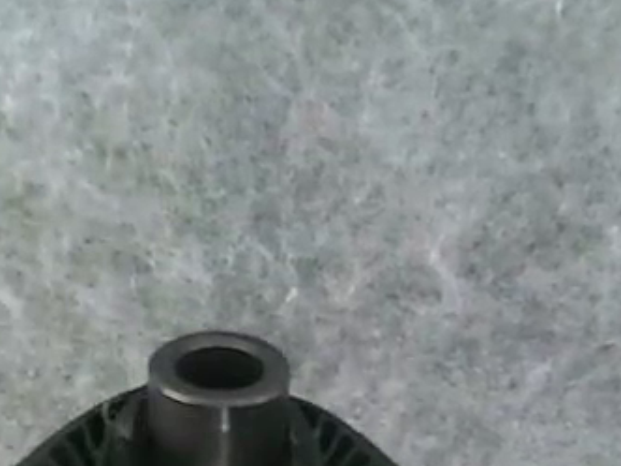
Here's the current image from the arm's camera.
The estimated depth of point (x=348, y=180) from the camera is 130 millimeters.
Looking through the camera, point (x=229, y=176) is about 129 millimeters away.
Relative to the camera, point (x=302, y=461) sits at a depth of 113 millimeters.
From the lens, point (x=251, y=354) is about 116 millimeters away.
